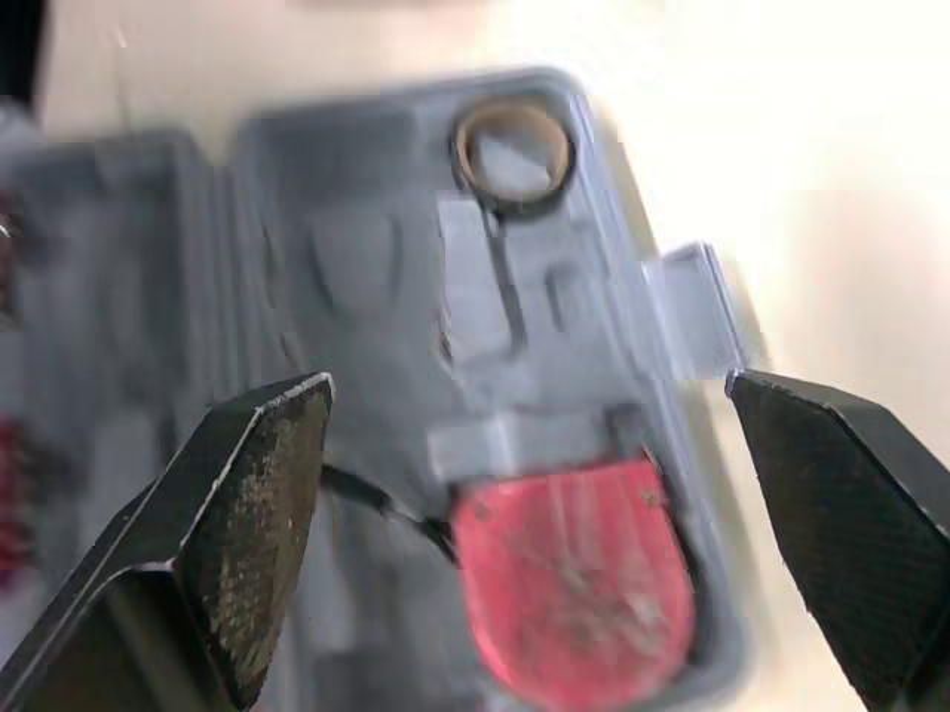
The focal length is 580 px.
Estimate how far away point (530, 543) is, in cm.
15.5
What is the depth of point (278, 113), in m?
0.19
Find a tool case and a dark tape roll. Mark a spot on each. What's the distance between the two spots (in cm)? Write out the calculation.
Tool case: at (183, 282), depth ≈ 17.9 cm
Dark tape roll: at (526, 117), depth ≈ 19.7 cm
Offset across the image ≈ 12.3 cm
Depth offset = 19.7 − 17.9 = 1.8 cm
Straight-line distance = √(offset across the image² + depth offset²) = √(12.3² + 1.8²) = 12.4 cm
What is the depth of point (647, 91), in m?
0.22
